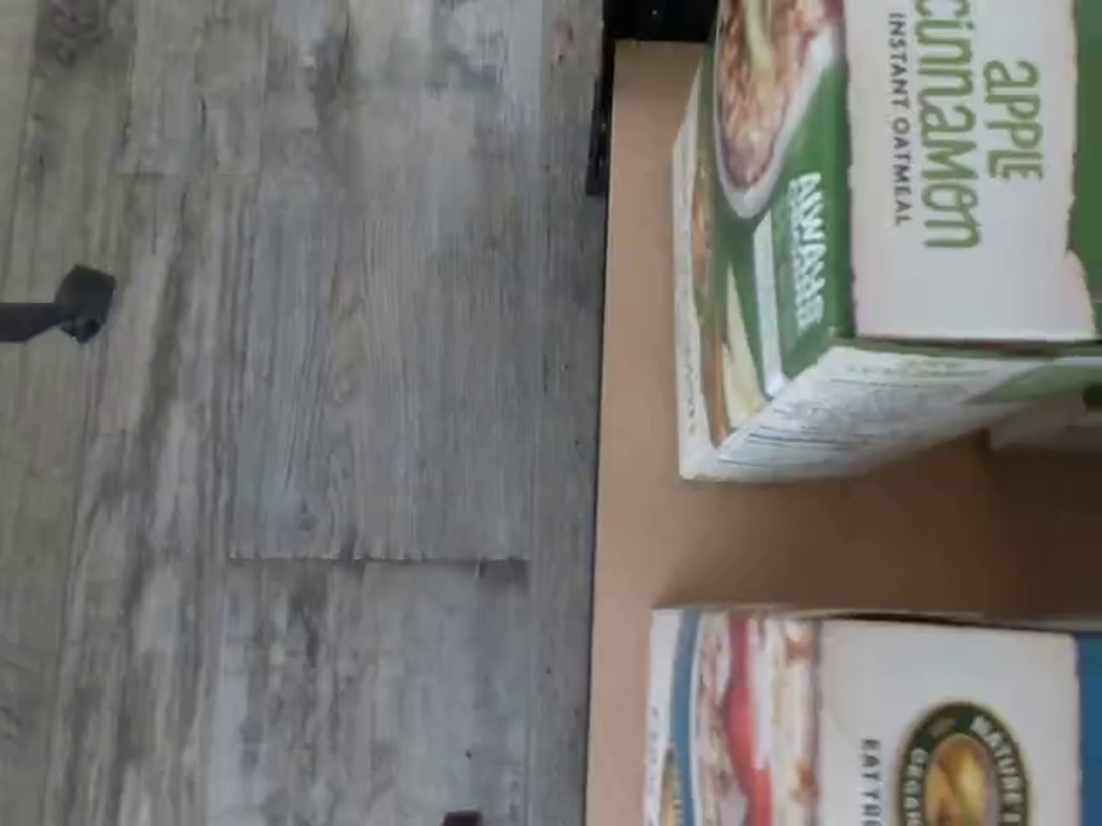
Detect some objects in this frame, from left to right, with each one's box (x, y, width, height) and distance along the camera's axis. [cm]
black plastic part: [0, 267, 117, 77]; 47.7 cm
blue white oatmeal box: [644, 609, 458, 217]; 19.4 cm
green oatmeal box: [673, 0, 429, 482]; 18.2 cm

